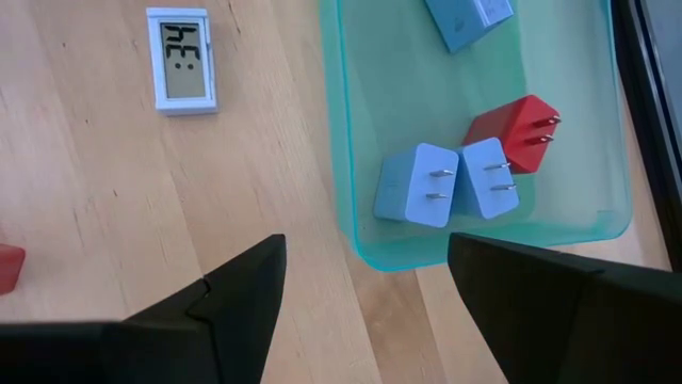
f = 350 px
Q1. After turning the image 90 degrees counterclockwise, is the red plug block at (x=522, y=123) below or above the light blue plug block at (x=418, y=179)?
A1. Above

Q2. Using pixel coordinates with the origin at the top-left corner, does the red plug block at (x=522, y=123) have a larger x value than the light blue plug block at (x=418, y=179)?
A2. Yes

